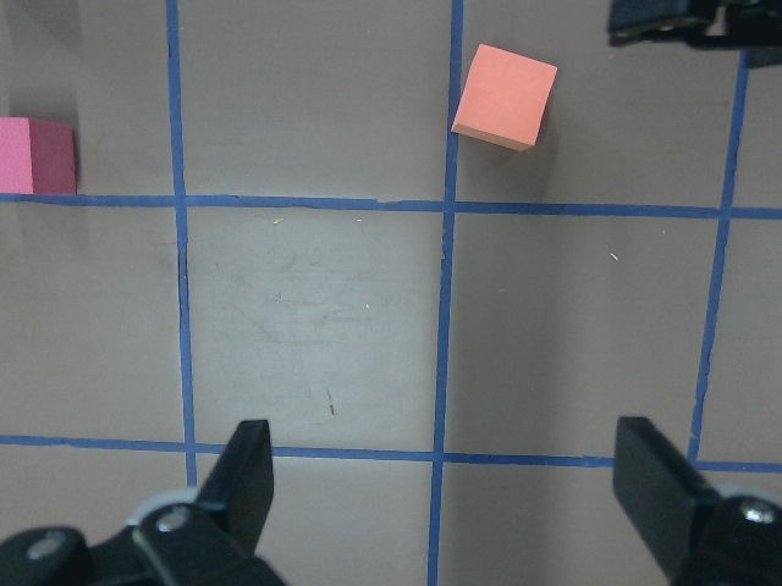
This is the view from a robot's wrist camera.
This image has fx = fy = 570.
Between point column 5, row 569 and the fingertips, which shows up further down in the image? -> point column 5, row 569
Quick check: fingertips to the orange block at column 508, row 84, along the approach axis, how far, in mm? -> ~301 mm
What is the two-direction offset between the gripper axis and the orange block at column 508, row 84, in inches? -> 2.4 in right, 5.3 in up
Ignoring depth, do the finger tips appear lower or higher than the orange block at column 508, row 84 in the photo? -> lower
